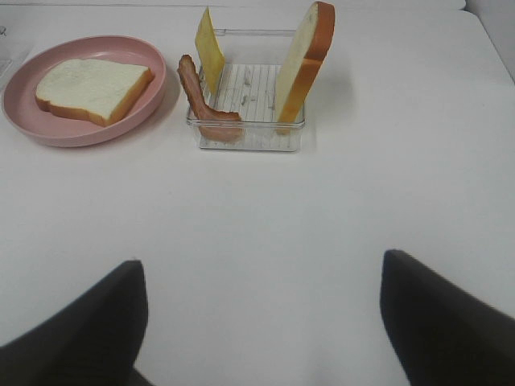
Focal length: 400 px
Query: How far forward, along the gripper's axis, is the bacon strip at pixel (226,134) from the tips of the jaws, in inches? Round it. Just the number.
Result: 13
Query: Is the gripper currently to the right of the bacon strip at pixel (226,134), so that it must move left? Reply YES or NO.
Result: YES
